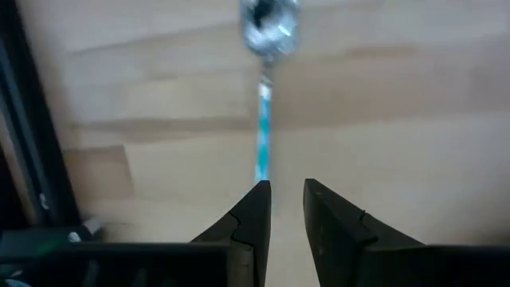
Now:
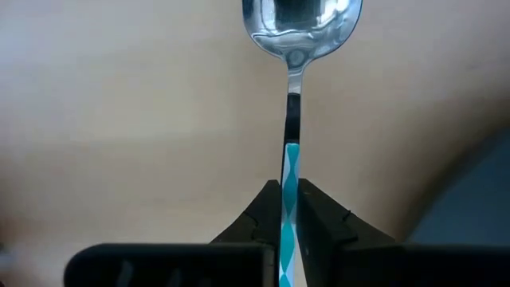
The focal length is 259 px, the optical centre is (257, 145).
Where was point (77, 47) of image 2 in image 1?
[213, 190]
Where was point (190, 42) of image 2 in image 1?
[287, 192]
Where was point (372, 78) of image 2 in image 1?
[406, 219]
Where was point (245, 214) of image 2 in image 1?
on the gripper
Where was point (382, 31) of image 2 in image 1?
[412, 192]
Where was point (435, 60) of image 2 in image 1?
[449, 211]
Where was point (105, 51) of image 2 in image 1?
[230, 193]
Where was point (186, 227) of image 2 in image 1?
out of view
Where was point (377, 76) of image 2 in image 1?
[409, 218]
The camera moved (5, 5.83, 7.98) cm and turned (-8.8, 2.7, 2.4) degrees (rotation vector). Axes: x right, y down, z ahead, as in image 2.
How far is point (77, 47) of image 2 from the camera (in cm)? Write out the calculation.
In image 1: (213, 190)
Lens distortion: small
Corrected for the turn = (213, 190) rotated by (8.8, -2.7, -2.4) degrees = (202, 152)
Parallax in x = 202 - 77 = 125 px
Pixels from centre = 202 - 257 = -55 px
Depth = (focal length * move right - pixels from centre * move ahead) / parallax = (259 * 5 - (-55) * 7.98) / 125 = (1295 - (-438.9)) / 125 = 1733.9 / 125 = 13.9 cm
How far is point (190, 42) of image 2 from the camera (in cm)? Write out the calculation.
In image 1: (287, 192)
Lens distortion: small
Corrected for the turn = (287, 192) rotated by (8.8, -2.7, -2.4) degrees = (275, 151)
Parallax in y = 151 - 42 = 109 px
Pixels from centre = 151 - 145 = 6 px
Depth = (focal length * move down - pixels from centre * move ahead) / parallax = (259 * 5.83 - 6 * 7.98) / 109 = (1509.97 - 47.88) / 109 = 1462.09 / 109 = 13.4 cm
